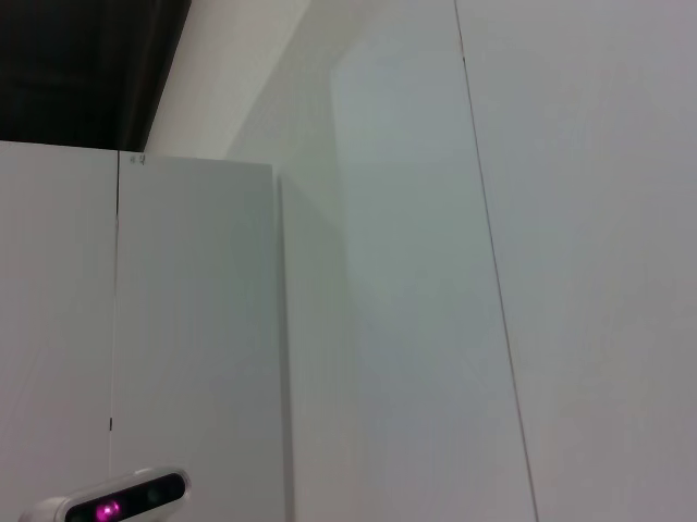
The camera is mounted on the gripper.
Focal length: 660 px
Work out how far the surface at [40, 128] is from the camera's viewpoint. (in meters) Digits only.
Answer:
3.2
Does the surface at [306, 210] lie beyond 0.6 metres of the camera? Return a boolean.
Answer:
true
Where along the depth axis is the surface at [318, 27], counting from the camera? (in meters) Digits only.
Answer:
1.2
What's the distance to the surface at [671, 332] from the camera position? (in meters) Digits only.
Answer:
0.6
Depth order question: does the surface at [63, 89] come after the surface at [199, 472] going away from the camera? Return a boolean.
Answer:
true
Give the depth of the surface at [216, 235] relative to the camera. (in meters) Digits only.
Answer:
1.3
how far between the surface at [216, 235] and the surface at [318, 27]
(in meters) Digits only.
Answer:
0.5
